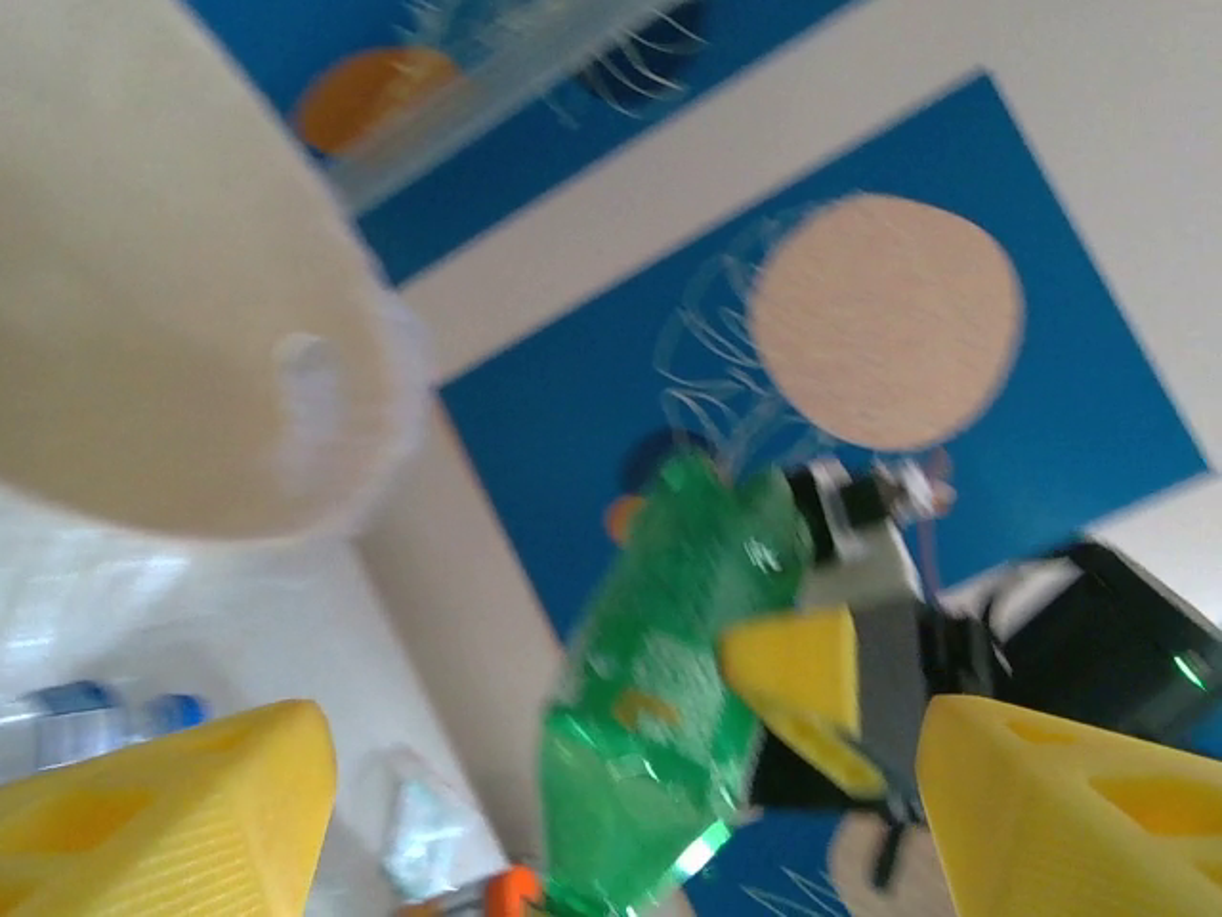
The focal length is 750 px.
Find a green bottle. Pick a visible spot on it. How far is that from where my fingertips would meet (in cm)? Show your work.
Where the fingertips would meet: pixel (624, 736), depth ≈ 9.4 cm
Green bottle: pixel (646, 759), depth ≈ 19.3 cm
Ahead = object depth - fingertip depth = 19.3 - 9.4 = 9.9 cm
Right of the fingertips ≈ 0.7 cm
Down from the fingertips ≈ 4.3 cm
Total distance = √(ahead² + right² + down²) = √(9.9² + 0.7² + 4.3²) = 10.8 cm
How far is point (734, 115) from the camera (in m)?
0.72
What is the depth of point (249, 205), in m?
0.34
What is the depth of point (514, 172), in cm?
77.0
